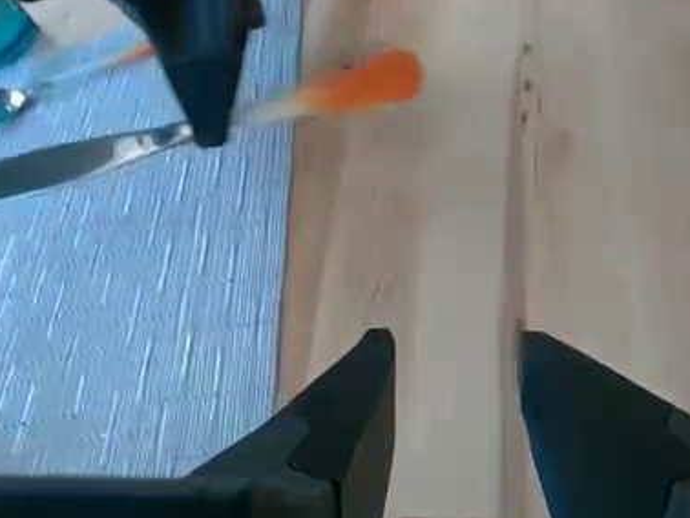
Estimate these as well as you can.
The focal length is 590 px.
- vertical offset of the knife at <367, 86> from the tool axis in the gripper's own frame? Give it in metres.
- Move the gripper 0.033 m up.
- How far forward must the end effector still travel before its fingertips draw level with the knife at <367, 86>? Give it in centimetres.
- Close to 23.6 cm.
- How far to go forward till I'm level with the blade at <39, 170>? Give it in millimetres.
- 266 mm more.
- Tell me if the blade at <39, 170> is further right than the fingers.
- no
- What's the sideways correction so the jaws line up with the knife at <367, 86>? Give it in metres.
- Best guess: 0.030 m to the left.
